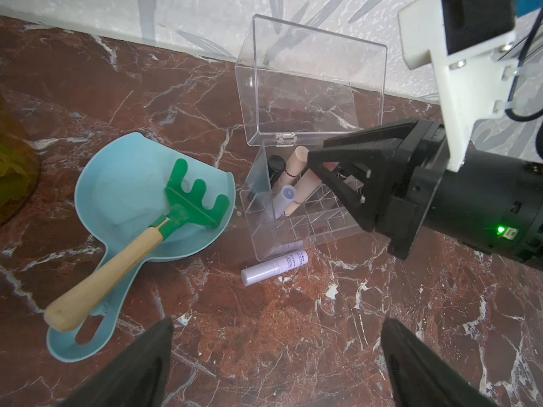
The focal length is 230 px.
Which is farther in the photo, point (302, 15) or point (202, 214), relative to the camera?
point (302, 15)

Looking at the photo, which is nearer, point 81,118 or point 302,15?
point 81,118

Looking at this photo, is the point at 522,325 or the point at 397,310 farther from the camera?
the point at 522,325

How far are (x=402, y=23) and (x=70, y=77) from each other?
0.36 meters

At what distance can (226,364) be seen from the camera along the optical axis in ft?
0.72

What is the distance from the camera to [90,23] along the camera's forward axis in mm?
337

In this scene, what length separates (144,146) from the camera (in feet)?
0.89

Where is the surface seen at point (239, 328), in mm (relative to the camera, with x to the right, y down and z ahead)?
(-33, 120, 235)

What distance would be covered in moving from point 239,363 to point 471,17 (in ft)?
0.94

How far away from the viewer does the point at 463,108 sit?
126mm

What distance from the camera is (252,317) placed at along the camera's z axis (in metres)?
0.24

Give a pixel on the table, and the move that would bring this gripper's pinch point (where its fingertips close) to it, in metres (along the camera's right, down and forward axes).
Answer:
(338,334), offset (0.078, 0.095, 0.173)

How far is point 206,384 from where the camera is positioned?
0.21 metres

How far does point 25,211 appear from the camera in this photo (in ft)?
0.70

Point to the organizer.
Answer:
(290, 220)

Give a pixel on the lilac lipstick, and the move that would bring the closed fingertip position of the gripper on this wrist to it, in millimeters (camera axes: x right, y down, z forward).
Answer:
(275, 267), offset (3, 17, 161)

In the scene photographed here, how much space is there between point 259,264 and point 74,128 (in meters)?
0.25

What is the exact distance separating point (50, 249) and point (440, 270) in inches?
19.96

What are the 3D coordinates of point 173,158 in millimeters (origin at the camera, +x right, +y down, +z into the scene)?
(-120, -52, 281)

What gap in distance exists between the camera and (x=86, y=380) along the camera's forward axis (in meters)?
0.18
